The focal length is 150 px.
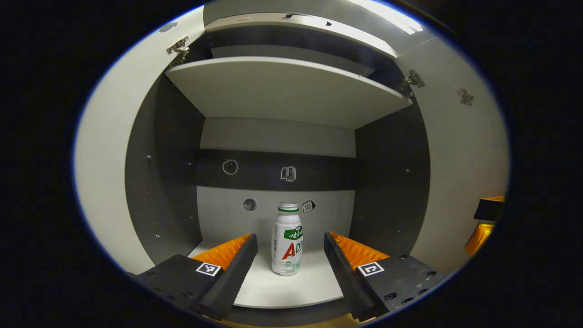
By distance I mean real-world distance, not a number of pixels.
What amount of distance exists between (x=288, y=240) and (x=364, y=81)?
0.354 metres

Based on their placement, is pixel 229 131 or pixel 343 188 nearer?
pixel 229 131

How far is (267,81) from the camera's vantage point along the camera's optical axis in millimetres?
216

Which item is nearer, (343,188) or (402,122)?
(402,122)

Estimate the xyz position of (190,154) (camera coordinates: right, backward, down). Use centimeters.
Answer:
(-25.1, -30.2, -3.4)

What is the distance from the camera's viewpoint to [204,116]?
352 mm

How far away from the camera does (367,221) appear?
1.172 ft

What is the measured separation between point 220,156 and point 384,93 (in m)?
0.432

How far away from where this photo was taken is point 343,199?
1.425ft

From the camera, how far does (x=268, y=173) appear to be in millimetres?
392

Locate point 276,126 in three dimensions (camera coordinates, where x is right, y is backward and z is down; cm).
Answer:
(-4.0, -40.4, -13.1)

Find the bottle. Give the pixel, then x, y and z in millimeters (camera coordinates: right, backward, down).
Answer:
(288, 241), at (-4, -235, 157)

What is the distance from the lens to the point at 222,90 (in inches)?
9.28

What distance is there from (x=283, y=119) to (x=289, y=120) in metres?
0.020

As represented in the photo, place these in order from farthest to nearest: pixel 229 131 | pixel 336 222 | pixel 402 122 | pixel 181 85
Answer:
1. pixel 336 222
2. pixel 229 131
3. pixel 402 122
4. pixel 181 85

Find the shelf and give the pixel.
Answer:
[292,287]

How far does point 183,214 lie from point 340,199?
44.6cm

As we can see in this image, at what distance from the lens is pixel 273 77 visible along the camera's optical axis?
20.6 centimetres

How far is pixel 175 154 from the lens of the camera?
0.231 metres
